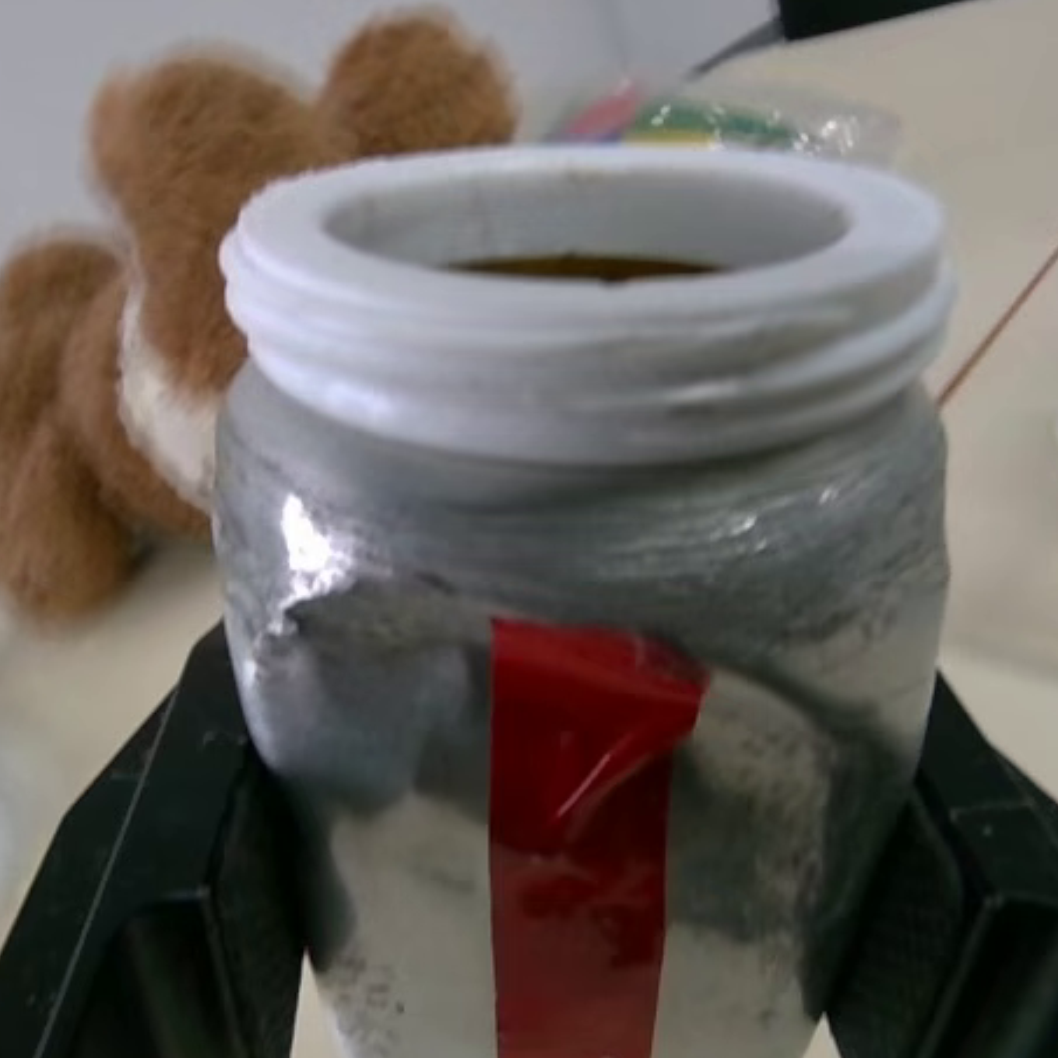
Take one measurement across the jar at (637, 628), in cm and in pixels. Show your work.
True span ≈ 4.7 cm
Edge pixels: (227, 620), (937, 634)
Span in the image = √((937 - 227)² + (634 - 620)²) = 710 px
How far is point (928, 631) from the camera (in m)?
0.060
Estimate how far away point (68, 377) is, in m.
0.304
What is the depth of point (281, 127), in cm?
22.9
